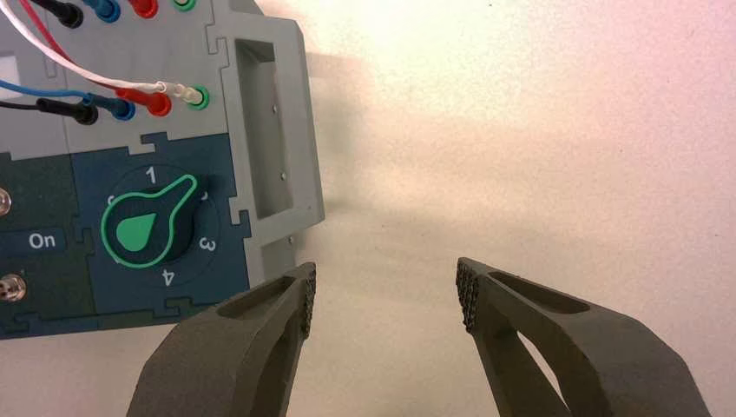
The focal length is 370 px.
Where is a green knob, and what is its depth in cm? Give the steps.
Pixel: (149, 226)
Endpoints: (102, 241), (193, 212)
Apparent size = sqrt((193 - 102)**2 + (241 - 212)**2) = 96 px
Real size ~ 5.2 cm
Distance from the camera = focal length * real size / apparent size = 370 * 5.2 / 96 = 20.0 cm
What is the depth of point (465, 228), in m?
0.296
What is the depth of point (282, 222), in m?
0.220
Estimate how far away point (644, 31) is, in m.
0.279
